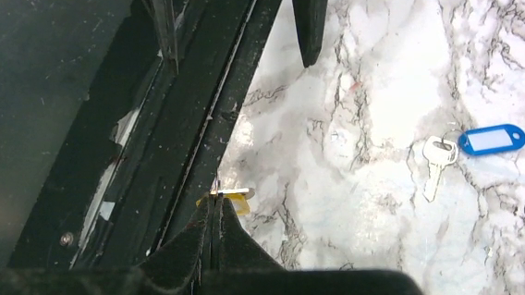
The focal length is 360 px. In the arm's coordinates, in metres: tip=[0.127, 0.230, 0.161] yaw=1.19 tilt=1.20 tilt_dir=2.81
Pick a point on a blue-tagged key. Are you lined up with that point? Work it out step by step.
Blue-tagged key: at (499, 138)
Where the gripper would land if it went straight down: (251, 242)
Error right in the image ≈ 0.199 m
Error up in the image ≈ 0.073 m
Image right, in the arm's axes = (cos(yaw), sin(yaw)) = (cos(1.19), sin(1.19)) = (0.372, 0.928)
Image up, in the arm's axes = (-sin(yaw), cos(yaw)) = (-0.928, 0.372)
Move = error right * image right + error up * image up = 0.199 * (0.372, 0.928) + 0.073 * (-0.928, 0.372) = (0.006, 0.212) m
Goal = tip + move = (0.127, 0.230) + (0.006, 0.212) = (0.133, 0.442) m
Length of the move = sqrt(0.006^2 + 0.212^2) = 0.212 m
Lined up (within 0.02 m)? 0.212 >= 0.02, so no
